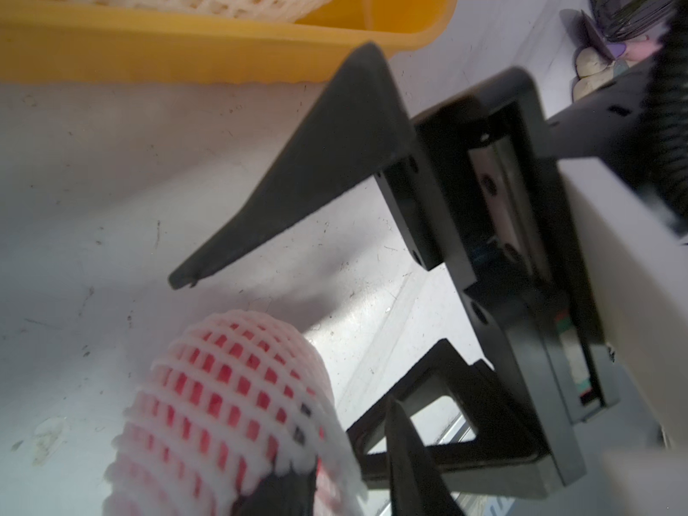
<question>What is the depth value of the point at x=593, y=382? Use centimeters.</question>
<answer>8.5 cm</answer>
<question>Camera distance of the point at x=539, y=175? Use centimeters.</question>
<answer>6.5 cm</answer>
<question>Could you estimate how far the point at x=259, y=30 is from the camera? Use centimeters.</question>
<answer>10.2 cm</answer>
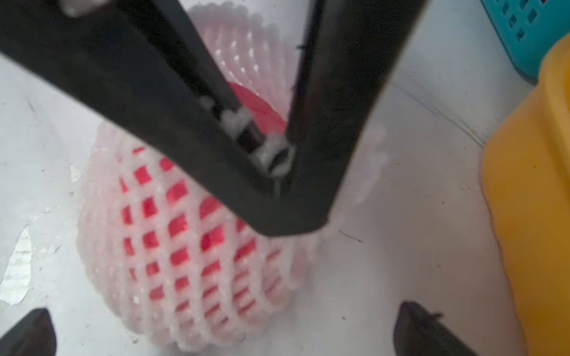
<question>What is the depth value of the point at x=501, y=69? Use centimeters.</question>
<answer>24.4 cm</answer>
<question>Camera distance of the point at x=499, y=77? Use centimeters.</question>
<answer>24.0 cm</answer>
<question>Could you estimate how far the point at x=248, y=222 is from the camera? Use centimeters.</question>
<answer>7.9 cm</answer>
